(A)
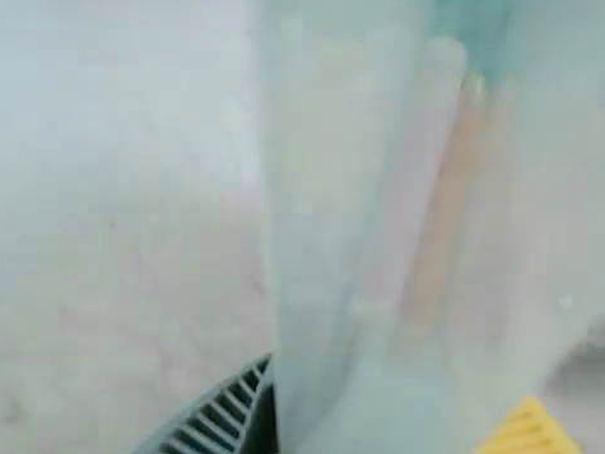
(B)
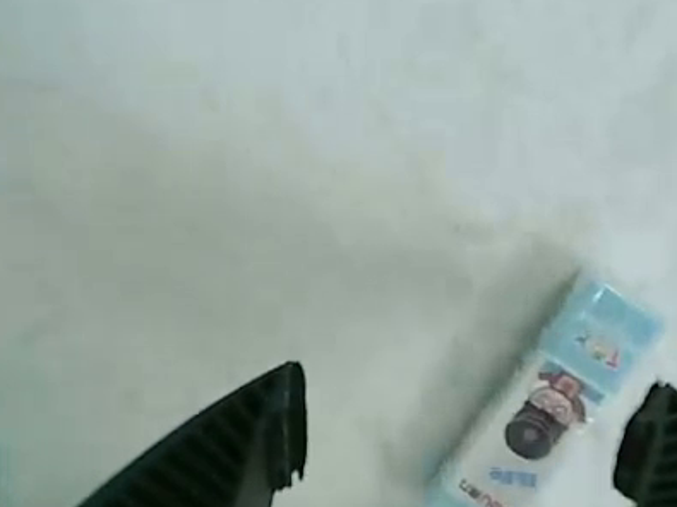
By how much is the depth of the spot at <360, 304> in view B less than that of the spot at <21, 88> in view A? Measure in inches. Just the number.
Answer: 5.5
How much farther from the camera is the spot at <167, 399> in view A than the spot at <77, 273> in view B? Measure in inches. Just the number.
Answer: 1.4
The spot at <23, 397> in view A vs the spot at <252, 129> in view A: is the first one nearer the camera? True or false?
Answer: True
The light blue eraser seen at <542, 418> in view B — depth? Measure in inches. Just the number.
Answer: 5.8
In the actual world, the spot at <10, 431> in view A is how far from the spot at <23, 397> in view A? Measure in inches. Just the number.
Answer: 0.5
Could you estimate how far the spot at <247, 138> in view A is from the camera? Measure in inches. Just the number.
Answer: 11.0
